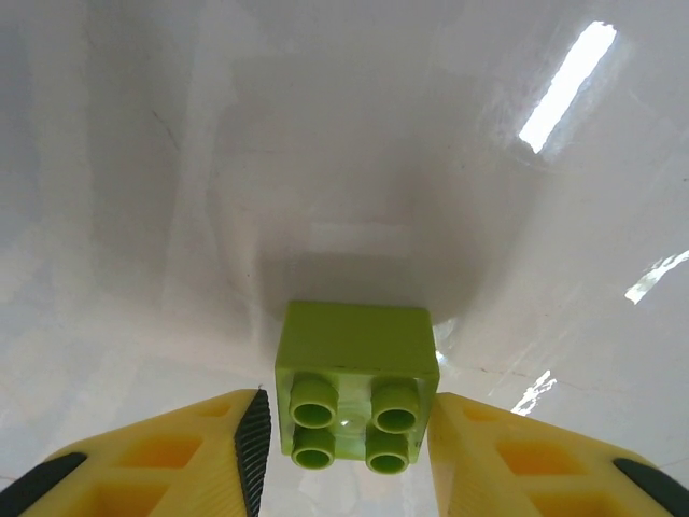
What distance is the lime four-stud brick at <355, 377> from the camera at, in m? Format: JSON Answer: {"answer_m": 0.080}
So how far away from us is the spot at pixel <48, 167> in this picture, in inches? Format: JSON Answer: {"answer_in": 3.0}
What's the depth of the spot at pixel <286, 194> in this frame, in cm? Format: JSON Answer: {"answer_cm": 7.8}
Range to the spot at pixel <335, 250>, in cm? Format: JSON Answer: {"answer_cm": 8.5}
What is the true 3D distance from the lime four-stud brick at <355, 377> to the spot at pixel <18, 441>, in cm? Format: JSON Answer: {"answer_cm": 12.4}
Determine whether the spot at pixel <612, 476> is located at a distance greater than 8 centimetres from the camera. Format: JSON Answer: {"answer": false}
